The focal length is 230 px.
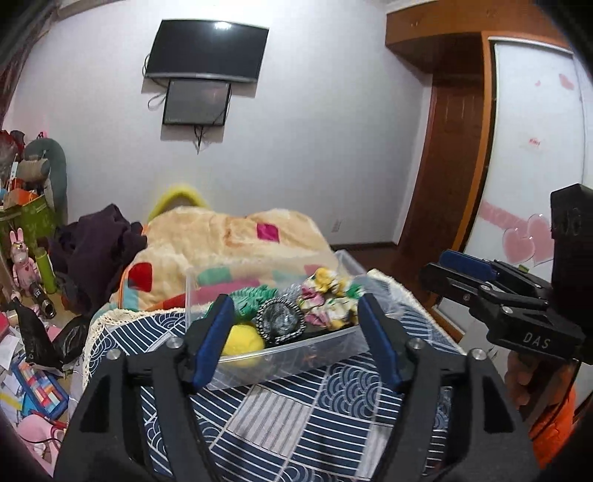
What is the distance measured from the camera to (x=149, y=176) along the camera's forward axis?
3.958 ft

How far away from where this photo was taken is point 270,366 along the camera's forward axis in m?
0.21

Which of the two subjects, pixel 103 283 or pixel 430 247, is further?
pixel 430 247

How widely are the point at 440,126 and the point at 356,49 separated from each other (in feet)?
3.63

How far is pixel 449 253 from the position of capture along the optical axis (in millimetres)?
170

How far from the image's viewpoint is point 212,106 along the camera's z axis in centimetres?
113.0

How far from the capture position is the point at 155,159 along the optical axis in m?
1.18

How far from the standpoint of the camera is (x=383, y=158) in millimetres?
1921

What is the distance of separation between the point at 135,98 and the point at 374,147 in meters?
1.91

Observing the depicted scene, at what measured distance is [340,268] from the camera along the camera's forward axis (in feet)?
1.28

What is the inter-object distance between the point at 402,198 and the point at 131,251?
2.42 m

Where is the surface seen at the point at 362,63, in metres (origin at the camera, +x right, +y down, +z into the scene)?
(0.547, -1.471, 1.421)

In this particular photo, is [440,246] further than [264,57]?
Yes

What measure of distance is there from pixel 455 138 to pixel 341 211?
1348 millimetres

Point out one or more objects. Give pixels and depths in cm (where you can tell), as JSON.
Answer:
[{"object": "wardrobe", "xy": [537, 148]}, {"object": "green scrunchie", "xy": [252, 296], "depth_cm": 27.1}, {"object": "yellow ball", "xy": [242, 342], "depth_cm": 21.0}, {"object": "blue patterned cloth", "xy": [282, 418], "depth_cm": 19.1}, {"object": "cream blanket", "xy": [222, 240], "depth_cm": 71.1}, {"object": "clear plastic box", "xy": [296, 352]}]

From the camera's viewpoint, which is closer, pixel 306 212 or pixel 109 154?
pixel 109 154

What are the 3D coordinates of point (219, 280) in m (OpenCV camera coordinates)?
(-0.114, 0.060, 0.320)

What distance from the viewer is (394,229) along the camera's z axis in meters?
2.41
